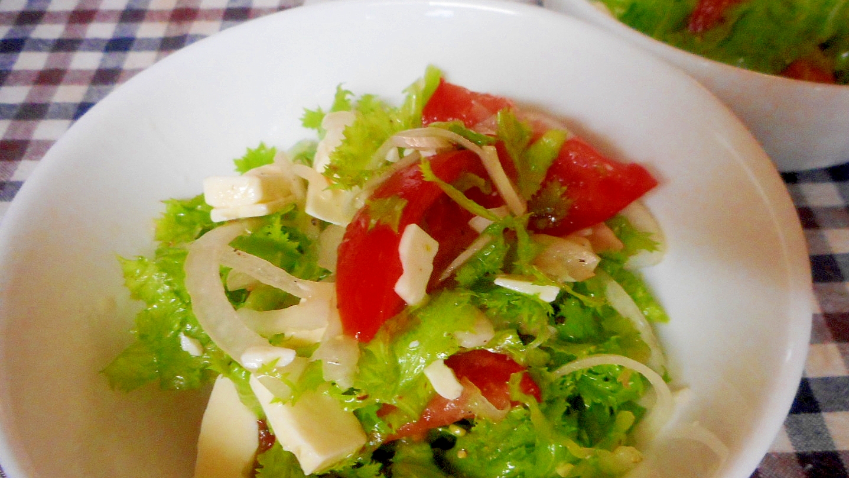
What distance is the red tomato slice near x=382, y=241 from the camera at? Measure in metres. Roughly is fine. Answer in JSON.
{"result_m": 0.17}
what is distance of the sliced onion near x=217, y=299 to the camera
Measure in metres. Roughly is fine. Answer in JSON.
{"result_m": 0.17}
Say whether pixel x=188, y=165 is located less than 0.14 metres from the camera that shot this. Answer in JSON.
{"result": false}
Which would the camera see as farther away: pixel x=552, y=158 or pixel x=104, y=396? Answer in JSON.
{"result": "pixel x=552, y=158"}
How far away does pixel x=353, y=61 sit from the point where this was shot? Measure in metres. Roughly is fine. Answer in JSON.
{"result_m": 0.22}
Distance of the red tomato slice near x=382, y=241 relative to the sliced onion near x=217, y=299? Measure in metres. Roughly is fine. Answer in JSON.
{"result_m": 0.04}
